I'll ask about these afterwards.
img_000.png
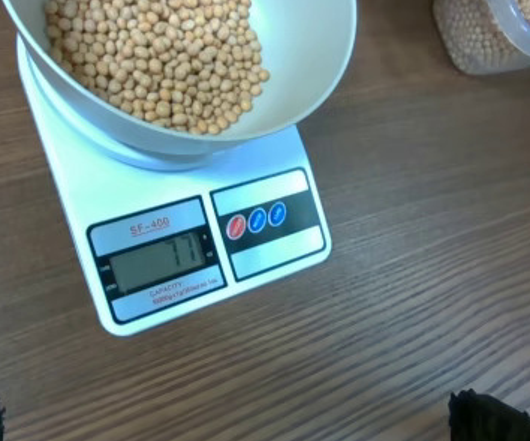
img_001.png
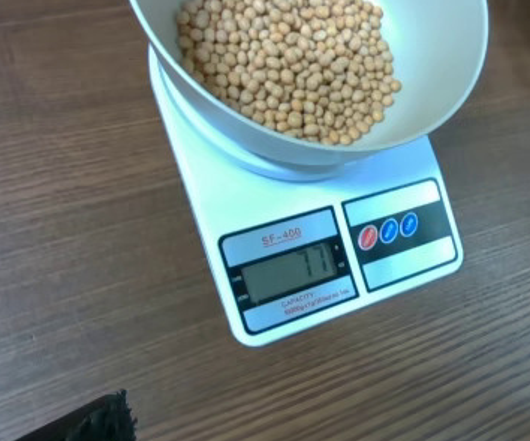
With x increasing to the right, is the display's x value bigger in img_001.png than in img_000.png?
yes
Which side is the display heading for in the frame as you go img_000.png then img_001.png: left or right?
right
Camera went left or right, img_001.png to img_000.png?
right
